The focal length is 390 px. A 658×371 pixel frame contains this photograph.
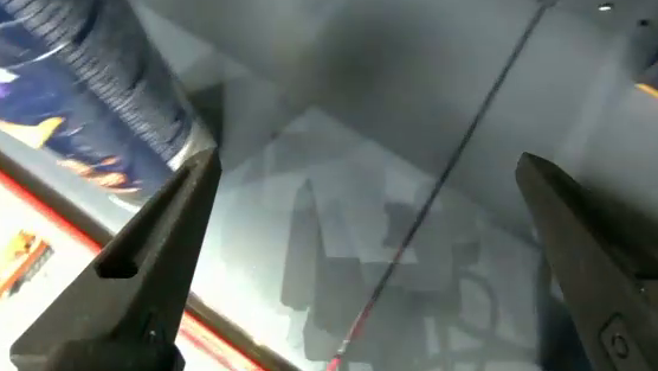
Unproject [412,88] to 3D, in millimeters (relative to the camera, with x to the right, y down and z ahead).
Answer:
(60, -70, 277)

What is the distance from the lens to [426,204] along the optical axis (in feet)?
0.807

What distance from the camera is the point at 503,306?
224mm

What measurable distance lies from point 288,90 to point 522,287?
0.646 ft

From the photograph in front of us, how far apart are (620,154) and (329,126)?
20.5cm

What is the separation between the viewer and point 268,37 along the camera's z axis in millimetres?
286

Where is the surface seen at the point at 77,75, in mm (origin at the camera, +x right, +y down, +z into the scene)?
(-94, -42, 148)

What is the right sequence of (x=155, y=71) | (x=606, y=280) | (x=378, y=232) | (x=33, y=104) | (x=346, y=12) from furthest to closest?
(x=346, y=12) > (x=378, y=232) > (x=155, y=71) > (x=33, y=104) > (x=606, y=280)

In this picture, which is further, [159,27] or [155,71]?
[159,27]

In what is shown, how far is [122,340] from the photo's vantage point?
0.068 meters

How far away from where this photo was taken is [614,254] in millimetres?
80

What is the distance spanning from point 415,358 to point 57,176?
0.790 feet

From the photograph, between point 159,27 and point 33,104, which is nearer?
point 33,104

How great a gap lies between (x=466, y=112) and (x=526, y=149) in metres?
0.048

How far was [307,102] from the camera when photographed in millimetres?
270

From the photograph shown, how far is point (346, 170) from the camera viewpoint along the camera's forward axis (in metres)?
0.253

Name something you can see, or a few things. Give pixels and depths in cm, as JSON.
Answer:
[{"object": "red strip", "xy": [38, 198], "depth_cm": 24.5}]

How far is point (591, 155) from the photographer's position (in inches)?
10.33
